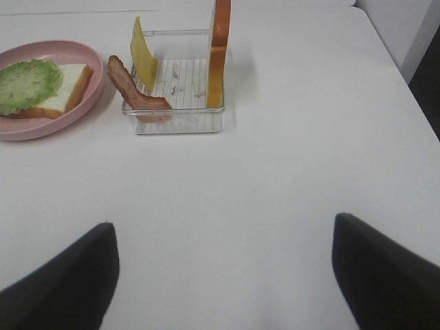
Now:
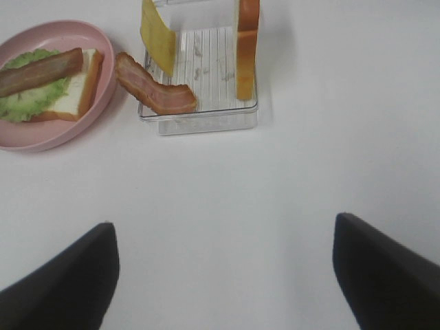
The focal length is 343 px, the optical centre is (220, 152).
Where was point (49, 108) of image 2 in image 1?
[38, 105]
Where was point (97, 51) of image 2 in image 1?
[88, 66]
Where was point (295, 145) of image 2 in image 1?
[254, 147]
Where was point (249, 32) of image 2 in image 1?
[220, 47]
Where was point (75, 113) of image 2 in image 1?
[62, 110]
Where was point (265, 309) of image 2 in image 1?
[220, 271]
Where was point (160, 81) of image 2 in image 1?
[142, 92]
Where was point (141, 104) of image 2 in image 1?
[125, 102]
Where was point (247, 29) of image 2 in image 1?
[219, 45]
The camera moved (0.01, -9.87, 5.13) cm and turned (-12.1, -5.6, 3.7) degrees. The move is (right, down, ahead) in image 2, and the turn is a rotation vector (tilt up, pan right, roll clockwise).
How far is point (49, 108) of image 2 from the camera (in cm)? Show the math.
Same point in image 1: (38, 105)
Lens distortion: small
With the camera's turn undone = (38, 105) rotated by (12.1, 5.6, -3.7) degrees = (67, 43)
Parallax in y = 43 - 108 = -65 px
Pixels from centre = 43 - 152 = -109 px
Depth = (focal length * move down - pixels from centre * move ahead) / parallax = (343 * (-9.87) - (-109) * 5.13) / (-65) = (-3385.41 - (-559.17)) / (-65) = -2826.24 / (-65) = 43.5 cm
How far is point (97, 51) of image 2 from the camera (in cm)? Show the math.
Same point in image 1: (88, 66)
Lens distortion: small
With the camera's turn undone = (88, 66) rotated by (12.1, 5.6, -3.7) degrees = (109, -4)
Parallax in y = -4 - 51 = -55 px
Pixels from centre = -4 - 152 = -156 px
Depth = (focal length * move down - pixels from centre * move ahead) / parallax = (343 * (-9.87) - (-156) * 5.13) / (-55) = (-3385.41 - (-800.28)) / (-55) = -2585.13 / (-55) = 47.0 cm
